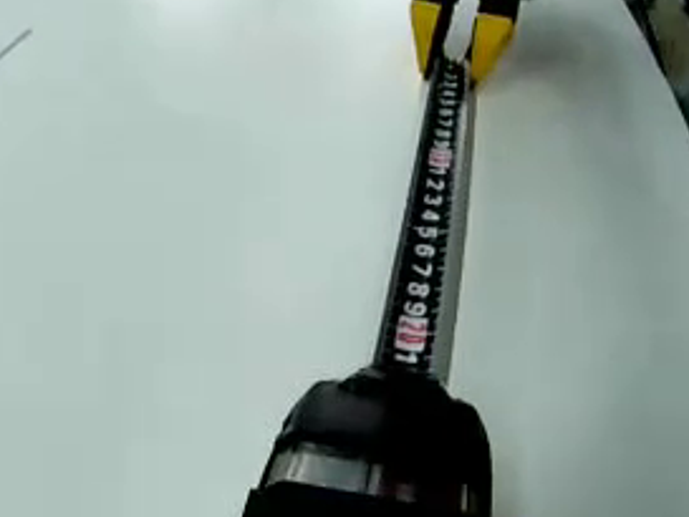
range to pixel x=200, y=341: 20 cm.
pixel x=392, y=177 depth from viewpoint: 26 cm.
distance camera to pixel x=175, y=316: 21 cm.
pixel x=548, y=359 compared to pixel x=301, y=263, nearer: Pixel x=548, y=359.
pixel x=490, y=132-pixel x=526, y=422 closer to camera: Pixel x=526, y=422.
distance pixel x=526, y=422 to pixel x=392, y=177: 13 cm.
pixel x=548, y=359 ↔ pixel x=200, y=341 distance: 13 cm.
